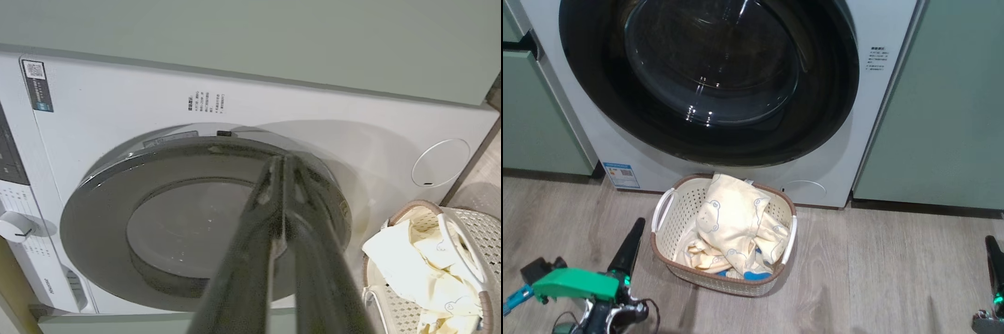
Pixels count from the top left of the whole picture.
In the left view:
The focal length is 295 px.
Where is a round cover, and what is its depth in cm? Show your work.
Pixel: (440, 162)
Opposite edges: (411, 175), (469, 151)
Apparent span = √((469 − 411)² + (175 − 151)²) = 63 px
Real span ≈ 11.5 cm
Distance from the camera = focal length × real span ÷ apparent span = 295 × 11.5 ÷ 63 = 53.8 cm
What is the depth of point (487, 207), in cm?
52.3
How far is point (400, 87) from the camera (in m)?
0.428
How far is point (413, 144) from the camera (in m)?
0.495
